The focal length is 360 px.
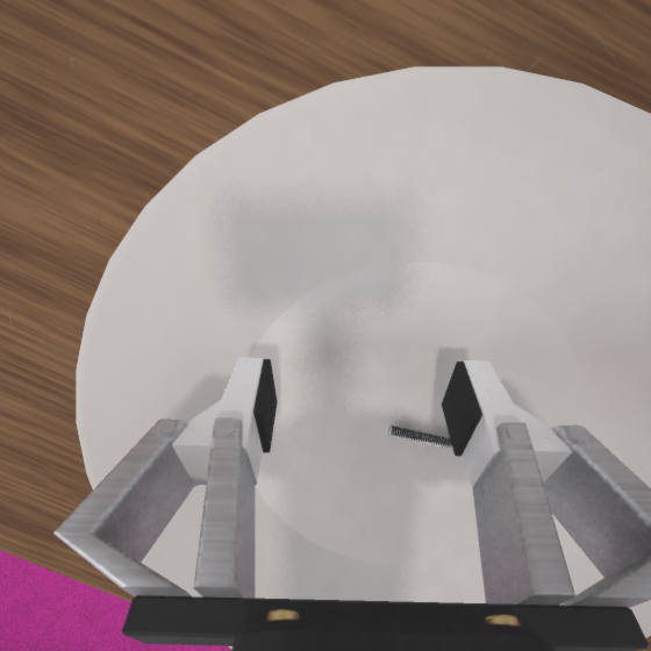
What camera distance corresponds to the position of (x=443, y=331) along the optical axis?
0.128 meters

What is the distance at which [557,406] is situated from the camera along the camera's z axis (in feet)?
0.437

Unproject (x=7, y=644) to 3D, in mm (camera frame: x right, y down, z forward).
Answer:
(-1073, 1077, 1202)

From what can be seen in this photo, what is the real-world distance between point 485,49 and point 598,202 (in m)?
0.056

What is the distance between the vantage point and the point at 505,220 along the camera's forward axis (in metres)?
0.110

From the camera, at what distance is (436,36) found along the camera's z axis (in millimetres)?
106

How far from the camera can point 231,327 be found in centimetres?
12.8

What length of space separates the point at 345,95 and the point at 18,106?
0.369 feet

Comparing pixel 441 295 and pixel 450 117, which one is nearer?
pixel 450 117

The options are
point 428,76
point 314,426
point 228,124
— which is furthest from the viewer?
point 314,426

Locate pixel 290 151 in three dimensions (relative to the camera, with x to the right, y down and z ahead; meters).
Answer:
(-0.010, -0.048, 0.099)

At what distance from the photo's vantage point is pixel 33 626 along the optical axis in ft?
3.828

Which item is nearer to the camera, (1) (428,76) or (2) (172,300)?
(1) (428,76)

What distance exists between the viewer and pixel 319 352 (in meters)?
0.133

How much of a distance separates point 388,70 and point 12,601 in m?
1.741

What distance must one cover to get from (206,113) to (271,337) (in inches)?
3.06

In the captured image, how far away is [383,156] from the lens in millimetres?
101
